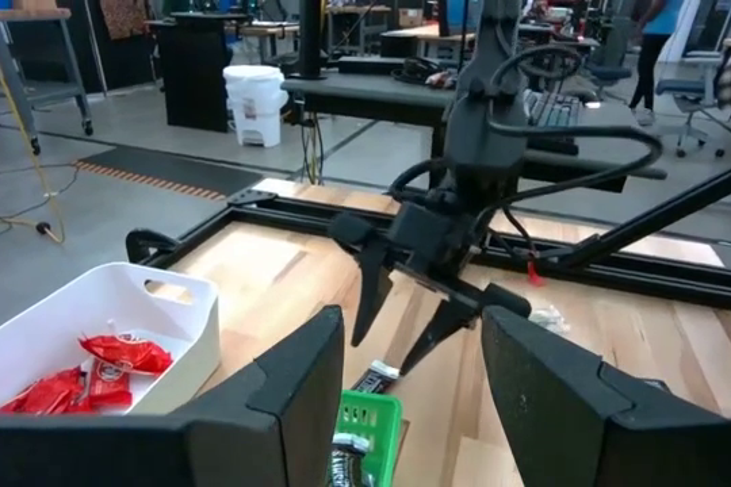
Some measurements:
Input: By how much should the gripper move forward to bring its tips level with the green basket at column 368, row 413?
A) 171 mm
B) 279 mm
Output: A) 171 mm
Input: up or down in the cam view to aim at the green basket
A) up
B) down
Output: B) down
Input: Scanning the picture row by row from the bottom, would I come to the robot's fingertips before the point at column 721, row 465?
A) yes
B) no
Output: B) no
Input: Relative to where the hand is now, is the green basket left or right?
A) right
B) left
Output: B) left
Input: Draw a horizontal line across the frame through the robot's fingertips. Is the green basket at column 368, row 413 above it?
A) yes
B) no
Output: B) no
